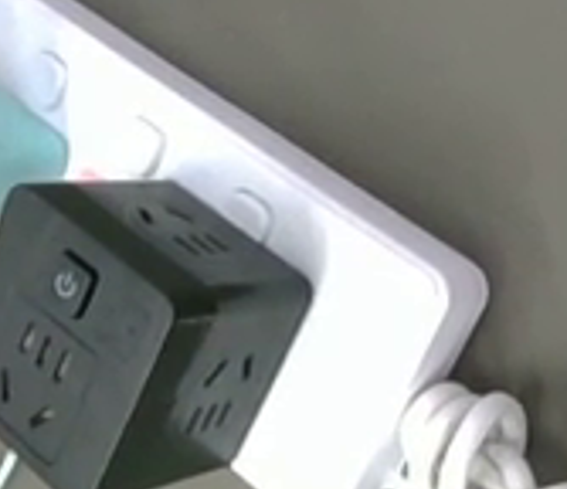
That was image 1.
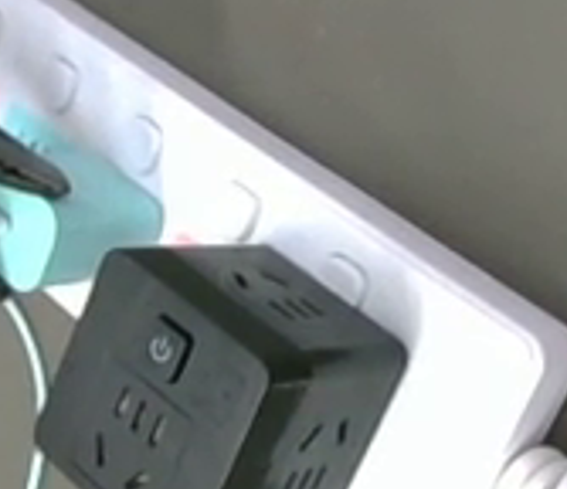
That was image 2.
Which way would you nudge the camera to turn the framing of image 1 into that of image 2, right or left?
left
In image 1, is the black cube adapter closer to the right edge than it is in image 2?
no
